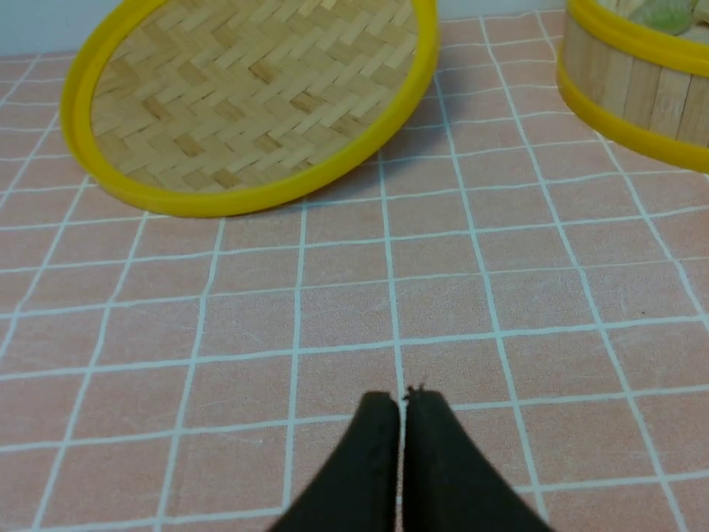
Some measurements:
Input: what depth is the point at (337, 112) at
Output: Around 0.427 m
Input: Is a woven lid in the frame? Reply YES or NO.
Output: YES
Input: Range to the pink checked cloth @ (429, 295)?
Output: Around 0.330 m
